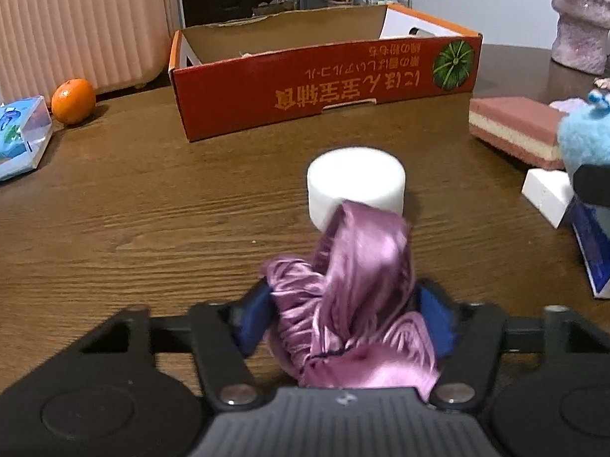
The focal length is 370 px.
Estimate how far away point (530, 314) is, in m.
0.172
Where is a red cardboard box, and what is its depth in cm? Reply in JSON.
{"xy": [325, 87], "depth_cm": 33.9}
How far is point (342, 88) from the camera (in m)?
0.347
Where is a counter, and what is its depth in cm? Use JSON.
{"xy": [151, 221], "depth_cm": 23.2}
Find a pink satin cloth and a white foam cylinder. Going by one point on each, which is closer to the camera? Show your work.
Pink satin cloth: at (355, 290), depth ~ 11.7 cm
White foam cylinder: at (356, 186), depth ~ 20.7 cm
Depths: 11.7 < 20.7
Answer: pink satin cloth
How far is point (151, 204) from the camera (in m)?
0.247
